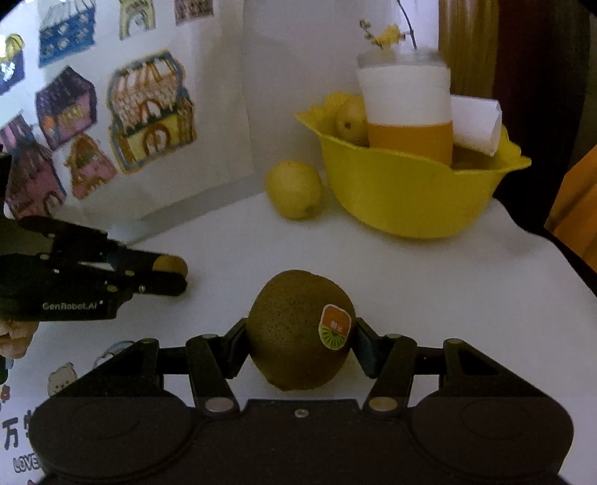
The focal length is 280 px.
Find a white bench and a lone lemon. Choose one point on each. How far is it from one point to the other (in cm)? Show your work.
White bench: pixel (428, 291), depth ≈ 20.2 cm
Lone lemon: pixel (294, 188), depth ≈ 24.8 cm
Offset across the image ≈ 13.9 cm
Depth offset = 24.8 - 20.2 = 4.6 cm
Total distance = sqrt(offset across the image^2 + depth offset^2) = sqrt(13.9^2 + 4.6^2) = 14.6 cm
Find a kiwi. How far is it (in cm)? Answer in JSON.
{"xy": [298, 329], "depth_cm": 11.2}
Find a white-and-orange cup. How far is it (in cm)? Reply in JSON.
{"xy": [406, 115], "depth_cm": 18.5}
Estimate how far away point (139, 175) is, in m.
0.222
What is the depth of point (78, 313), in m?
0.111
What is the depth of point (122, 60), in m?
0.153
